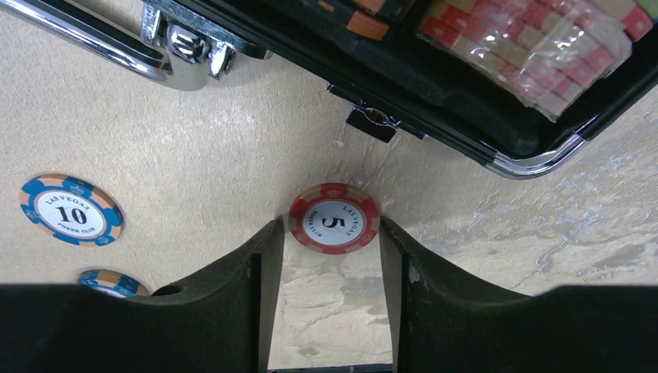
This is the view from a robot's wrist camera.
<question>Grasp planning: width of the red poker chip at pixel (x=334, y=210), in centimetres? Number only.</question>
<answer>3.9</answer>
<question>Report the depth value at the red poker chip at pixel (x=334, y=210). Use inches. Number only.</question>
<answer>5.5</answer>
